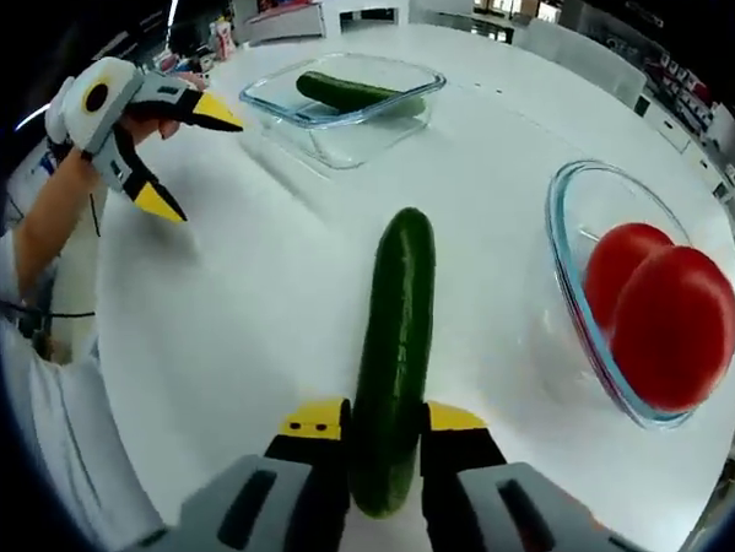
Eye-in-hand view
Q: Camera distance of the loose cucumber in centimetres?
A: 10.4 cm.
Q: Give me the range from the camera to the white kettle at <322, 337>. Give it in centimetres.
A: Can't see any white kettle.
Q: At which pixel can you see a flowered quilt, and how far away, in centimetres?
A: Not in the image.
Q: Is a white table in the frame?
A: Yes.
